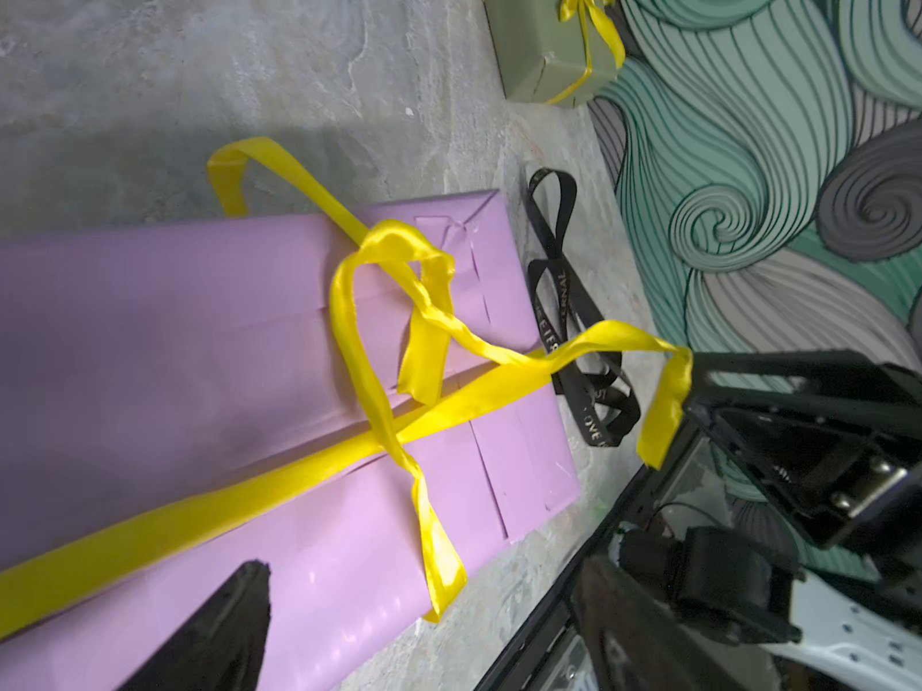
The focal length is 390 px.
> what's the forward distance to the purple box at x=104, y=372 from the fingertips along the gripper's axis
About 3.9 centimetres, forward only.
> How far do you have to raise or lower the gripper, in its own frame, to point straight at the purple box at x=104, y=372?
The gripper should go 3.1 centimetres up.
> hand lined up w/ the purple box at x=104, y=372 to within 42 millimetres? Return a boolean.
false
